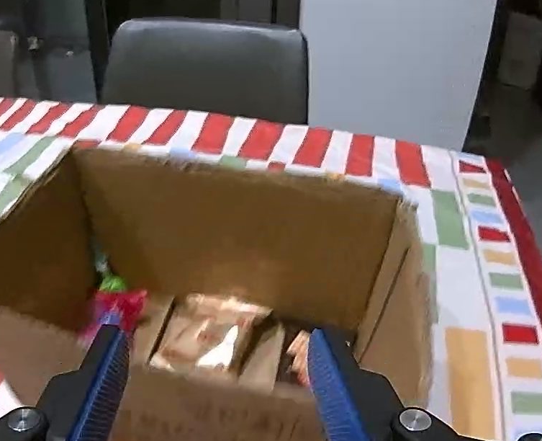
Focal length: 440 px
From where this photo was taken, how far away is the open cardboard box at pixel (212, 425)? Roughly is fine.
=> Somewhere near 19 cm.
Where along the depth axis is the point at (134, 144), counting from the camera? Roughly is fine.
=> About 58 cm from the camera.
For this image, determine the depth of the point at (515, 1). Roughly is fine.
=> The depth is 277 cm.
